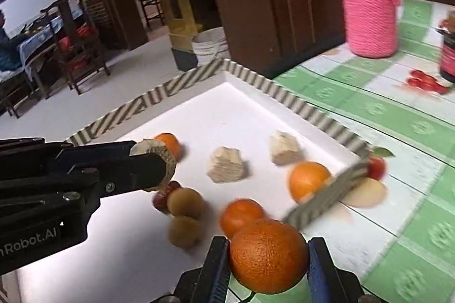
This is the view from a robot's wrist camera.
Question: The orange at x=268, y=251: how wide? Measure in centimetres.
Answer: 2.8 centimetres.

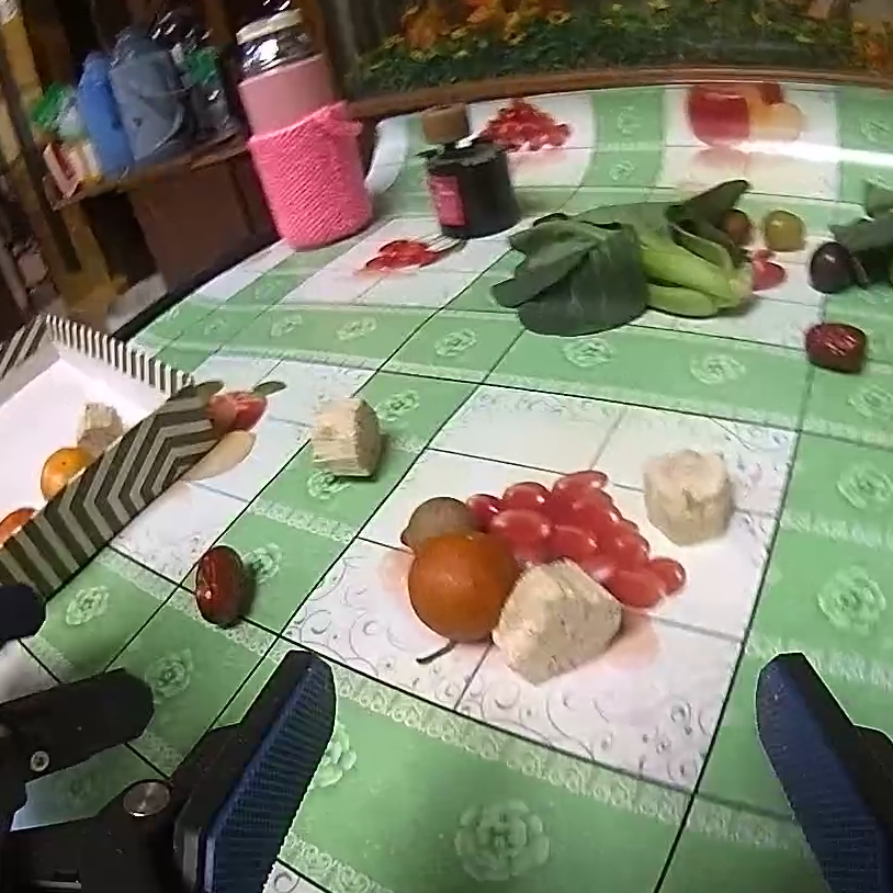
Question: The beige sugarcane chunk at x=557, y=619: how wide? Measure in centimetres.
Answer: 3.1 centimetres.

